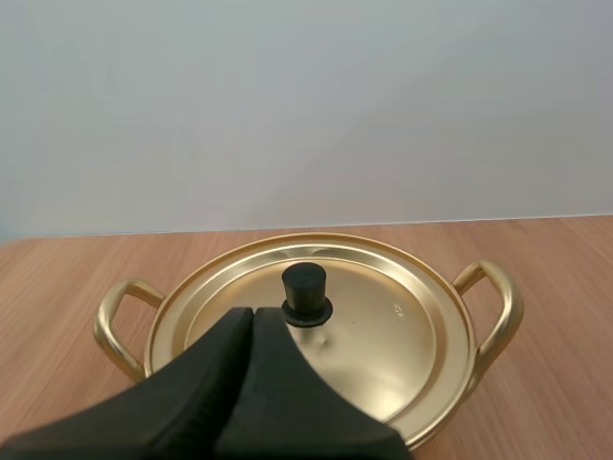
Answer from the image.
From where this photo was taken, how far away is the surface at (x=229, y=1)?
Answer: 33.6cm
How far is the surface at (x=534, y=448) from where the picture was taken?
Answer: 23.3cm
What is the true 3D distance from the surface at (x=534, y=448) to the surface at (x=229, y=1)?
Answer: 36.7cm
I need the actual distance from the surface at (x=392, y=157) to the surface at (x=83, y=374), not the on-screen one.
Answer: 31.1cm
What is the distance between the camera and the surface at (x=103, y=158)?
Answer: 41.2cm
What distance is the surface at (x=392, y=157) from the camera at?
Answer: 40.9cm
How far is it from the surface at (x=103, y=158) over to the surface at (x=98, y=73)?
Answer: 8.2cm
In terms of depth, which comes first from the camera: the surface at (x=181, y=142) or the surface at (x=83, y=374)?
Answer: The surface at (x=83, y=374)
